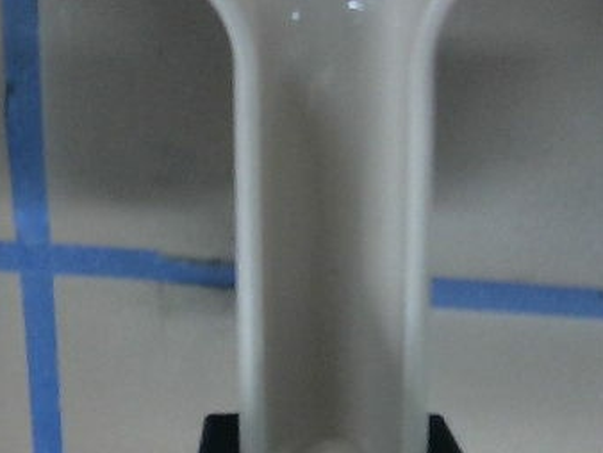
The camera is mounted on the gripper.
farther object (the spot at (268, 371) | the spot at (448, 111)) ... spot at (448, 111)
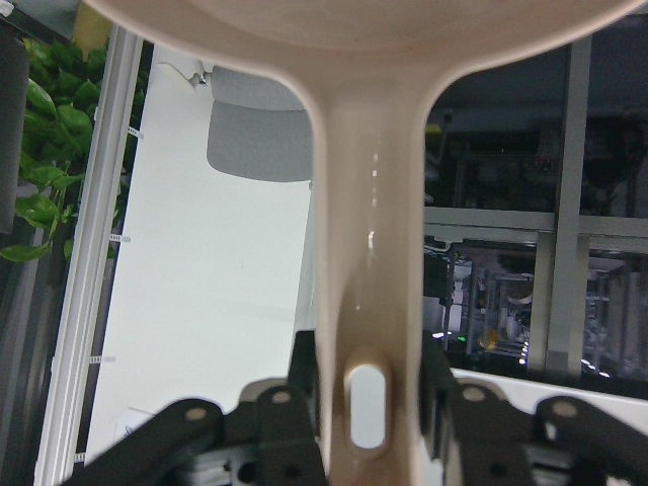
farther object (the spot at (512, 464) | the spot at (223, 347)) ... spot at (223, 347)
